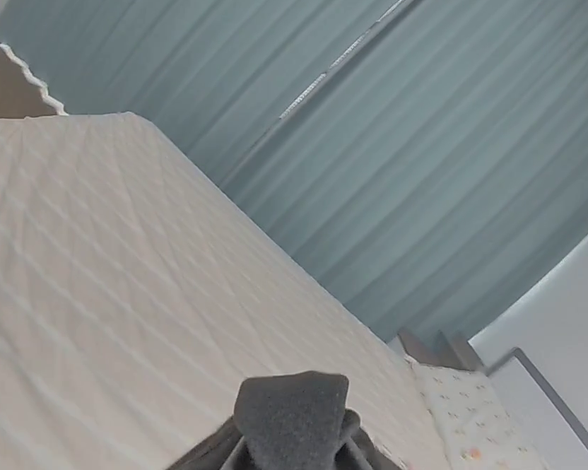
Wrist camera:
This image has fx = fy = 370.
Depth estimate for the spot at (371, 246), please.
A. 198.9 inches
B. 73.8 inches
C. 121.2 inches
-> B
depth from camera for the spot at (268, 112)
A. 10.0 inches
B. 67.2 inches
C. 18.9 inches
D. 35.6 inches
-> B
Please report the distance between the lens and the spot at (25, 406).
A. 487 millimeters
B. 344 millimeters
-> B
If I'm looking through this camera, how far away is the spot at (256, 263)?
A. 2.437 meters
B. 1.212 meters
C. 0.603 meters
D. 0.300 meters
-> B
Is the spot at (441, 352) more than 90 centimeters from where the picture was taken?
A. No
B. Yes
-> B
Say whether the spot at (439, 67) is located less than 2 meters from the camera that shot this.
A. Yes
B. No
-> A
